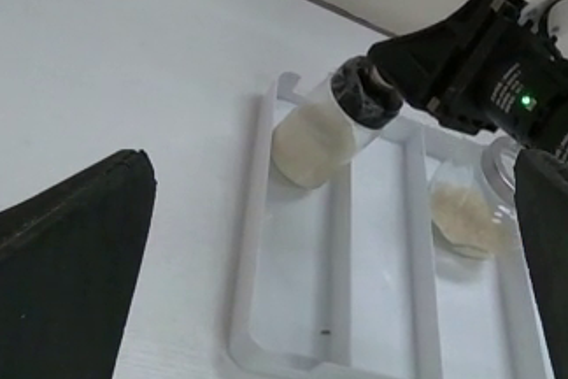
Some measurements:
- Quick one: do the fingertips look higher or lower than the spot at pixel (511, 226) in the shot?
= higher
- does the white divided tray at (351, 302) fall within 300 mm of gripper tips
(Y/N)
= N
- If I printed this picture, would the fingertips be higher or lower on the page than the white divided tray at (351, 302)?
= higher
